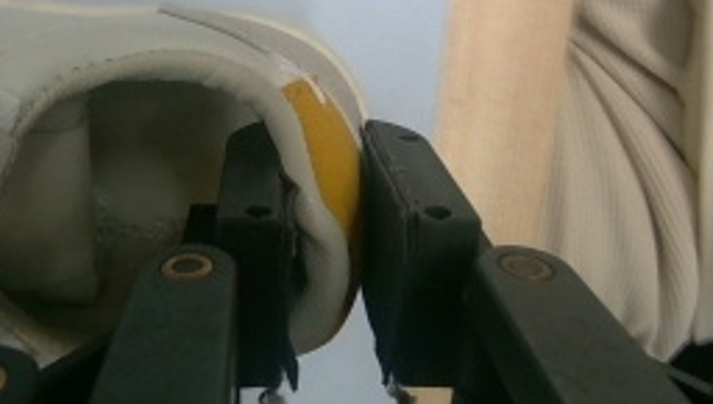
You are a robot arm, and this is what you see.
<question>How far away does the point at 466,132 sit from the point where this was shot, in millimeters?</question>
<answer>191 millimetres</answer>
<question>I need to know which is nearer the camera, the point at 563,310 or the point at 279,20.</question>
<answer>the point at 563,310</answer>
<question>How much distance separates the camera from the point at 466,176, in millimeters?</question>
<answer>195 millimetres</answer>
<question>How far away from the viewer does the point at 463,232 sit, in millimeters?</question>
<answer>80 millimetres</answer>
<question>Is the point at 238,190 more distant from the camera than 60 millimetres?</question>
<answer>yes</answer>
